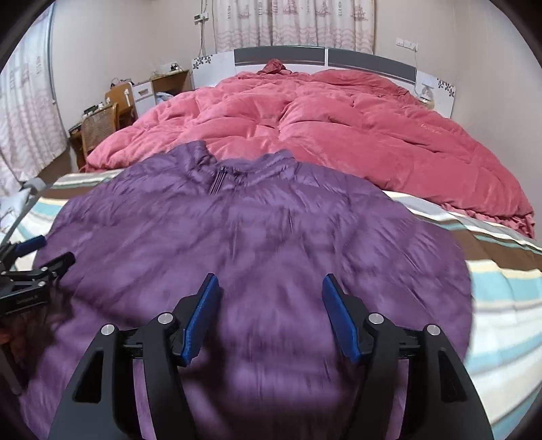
Input: How far is the jacket at pixel (236, 229) away from point (232, 222) (centimetres)?
Output: Approx. 1.3 centimeters.
Input: Is the jacket at pixel (236, 229) located more distant from the camera compared to point (252, 48)? Return a boolean.
Output: False
Input: How long would a straight line from point (390, 71) to point (141, 89) be (centimetres)?
Output: Approx. 237.3 centimeters.
Input: Is the distance from the camera to point (390, 364) smaller than the distance from the camera to point (224, 377)? Return a boolean.
Output: True
